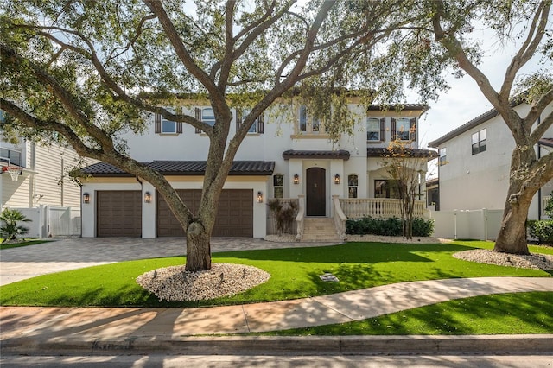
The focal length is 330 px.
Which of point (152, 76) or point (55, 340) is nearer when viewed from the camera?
point (55, 340)

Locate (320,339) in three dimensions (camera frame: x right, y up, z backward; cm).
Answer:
(65, -227, -478)

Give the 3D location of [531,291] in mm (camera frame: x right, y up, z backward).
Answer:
(5454, -2298, -6973)

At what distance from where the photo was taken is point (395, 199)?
17.5 meters

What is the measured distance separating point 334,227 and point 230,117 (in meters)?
10.0

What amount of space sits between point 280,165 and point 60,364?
15.6 meters

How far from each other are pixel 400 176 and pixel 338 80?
6.74 meters

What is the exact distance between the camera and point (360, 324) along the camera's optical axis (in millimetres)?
5289

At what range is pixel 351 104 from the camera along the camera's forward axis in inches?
746

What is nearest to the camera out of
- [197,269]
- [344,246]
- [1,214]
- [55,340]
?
[55,340]

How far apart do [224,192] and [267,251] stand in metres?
6.10

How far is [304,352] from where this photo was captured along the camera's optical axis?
15.3 feet

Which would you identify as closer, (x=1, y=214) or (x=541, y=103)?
(x=541, y=103)

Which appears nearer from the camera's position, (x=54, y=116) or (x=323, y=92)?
(x=54, y=116)

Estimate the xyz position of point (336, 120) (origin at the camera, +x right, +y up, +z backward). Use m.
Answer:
(2.26, 2.39, -12.27)

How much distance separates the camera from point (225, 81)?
28.3 ft

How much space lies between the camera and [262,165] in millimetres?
18109

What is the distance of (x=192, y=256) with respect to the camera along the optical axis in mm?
7883

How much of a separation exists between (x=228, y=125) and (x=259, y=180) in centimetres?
893

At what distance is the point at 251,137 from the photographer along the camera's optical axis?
1966 centimetres

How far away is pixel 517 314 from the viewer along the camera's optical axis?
5.63 m

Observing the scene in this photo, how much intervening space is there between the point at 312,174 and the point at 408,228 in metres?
6.10

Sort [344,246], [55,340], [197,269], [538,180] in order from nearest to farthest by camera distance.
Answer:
[55,340] → [197,269] → [538,180] → [344,246]
